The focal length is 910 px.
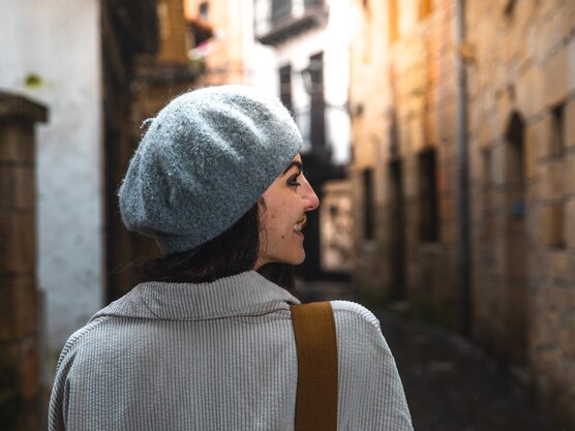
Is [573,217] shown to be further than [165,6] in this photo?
No

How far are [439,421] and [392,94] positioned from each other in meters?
7.35

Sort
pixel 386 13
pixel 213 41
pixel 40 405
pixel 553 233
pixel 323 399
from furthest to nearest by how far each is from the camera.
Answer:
pixel 213 41, pixel 386 13, pixel 553 233, pixel 40 405, pixel 323 399

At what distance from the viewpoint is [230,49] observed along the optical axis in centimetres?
2331

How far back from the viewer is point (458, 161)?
31.6 ft

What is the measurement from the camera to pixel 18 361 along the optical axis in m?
4.37

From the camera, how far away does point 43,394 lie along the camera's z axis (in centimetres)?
501

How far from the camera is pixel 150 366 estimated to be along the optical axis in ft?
4.03

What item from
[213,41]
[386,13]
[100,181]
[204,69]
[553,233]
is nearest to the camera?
[553,233]

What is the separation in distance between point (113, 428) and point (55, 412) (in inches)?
6.3

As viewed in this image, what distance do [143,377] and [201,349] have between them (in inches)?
3.6

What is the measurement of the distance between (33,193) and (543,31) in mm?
3304

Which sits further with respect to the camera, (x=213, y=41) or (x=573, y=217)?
(x=213, y=41)

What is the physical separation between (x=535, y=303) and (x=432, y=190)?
5166mm

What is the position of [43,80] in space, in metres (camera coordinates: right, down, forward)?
(-1.82, -1.01, 6.79)

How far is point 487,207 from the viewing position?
28.5 feet

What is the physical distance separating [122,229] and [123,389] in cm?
910

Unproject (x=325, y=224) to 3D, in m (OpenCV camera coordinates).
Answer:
(0.86, 0.21, 20.84)

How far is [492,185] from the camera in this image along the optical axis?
834cm

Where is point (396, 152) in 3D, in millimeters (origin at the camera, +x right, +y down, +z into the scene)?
(1482, -857, 12414)

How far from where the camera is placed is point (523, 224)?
297 inches

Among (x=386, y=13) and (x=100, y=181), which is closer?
(x=100, y=181)

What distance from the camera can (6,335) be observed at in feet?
14.3
